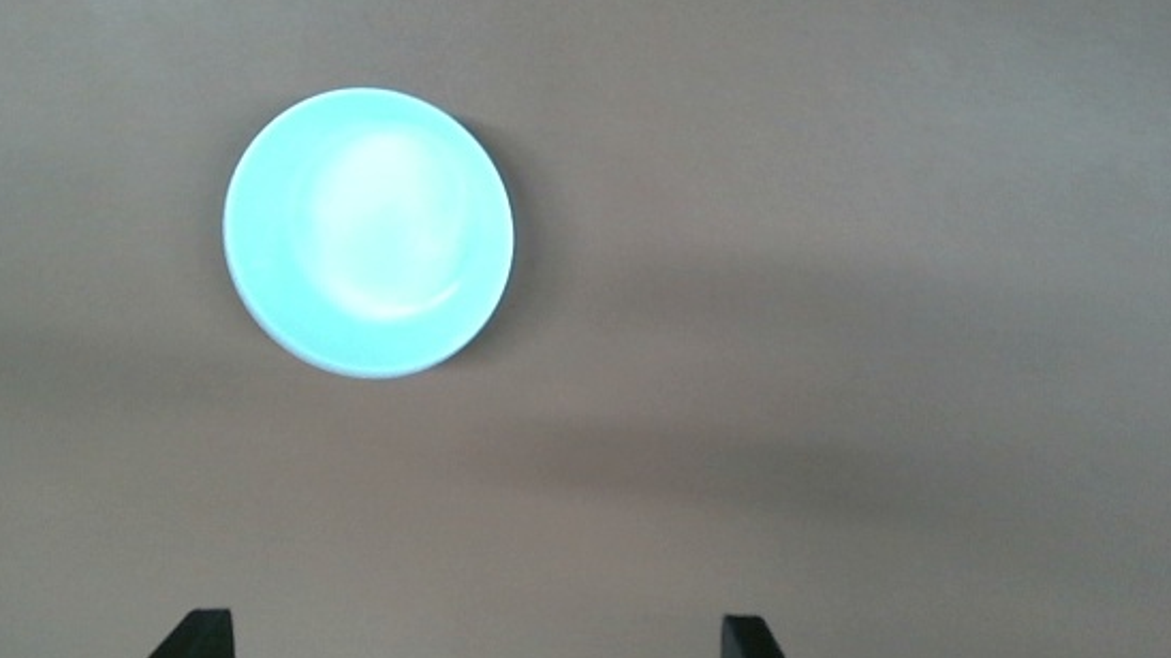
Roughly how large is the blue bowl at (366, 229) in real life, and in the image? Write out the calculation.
Physical size ≈ 12.2 cm
Edges: (223, 233), (513, 233)
Size in pixels = 513 - 223 = 290 px
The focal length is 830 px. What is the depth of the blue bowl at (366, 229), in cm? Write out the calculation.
Depth = focal length · physical size / size in pixels = 830 · 12.2 / 290 = 34.9 cm
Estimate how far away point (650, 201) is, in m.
0.381
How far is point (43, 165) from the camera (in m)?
0.374
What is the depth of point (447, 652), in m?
0.430
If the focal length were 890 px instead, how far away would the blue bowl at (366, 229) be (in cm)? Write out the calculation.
Depth = focal length · physical size / size in pixels = 890 · 12.2 / 290 = 37.4 cm
